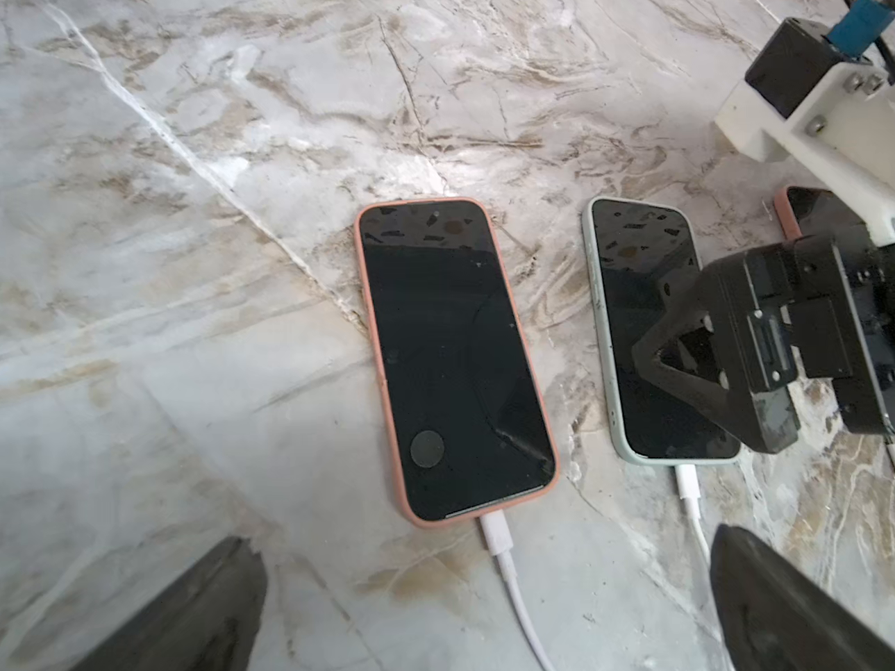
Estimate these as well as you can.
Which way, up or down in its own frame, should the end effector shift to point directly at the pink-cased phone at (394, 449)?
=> Down.
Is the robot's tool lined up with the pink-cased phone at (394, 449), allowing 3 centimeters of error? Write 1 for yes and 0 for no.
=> 0
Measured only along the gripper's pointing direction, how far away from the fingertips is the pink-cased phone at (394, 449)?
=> About 8.3 centimeters.
